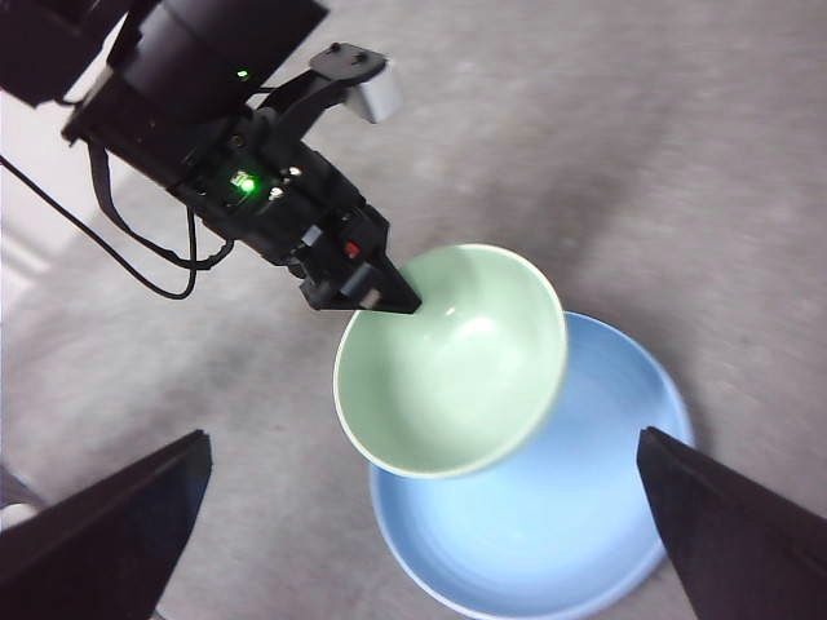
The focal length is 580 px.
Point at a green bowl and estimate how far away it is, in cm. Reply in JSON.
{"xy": [443, 386], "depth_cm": 36.4}
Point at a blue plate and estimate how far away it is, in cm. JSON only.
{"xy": [544, 535], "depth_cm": 35.4}
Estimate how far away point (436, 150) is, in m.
0.592
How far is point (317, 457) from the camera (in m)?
0.447
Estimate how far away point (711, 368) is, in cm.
37.3
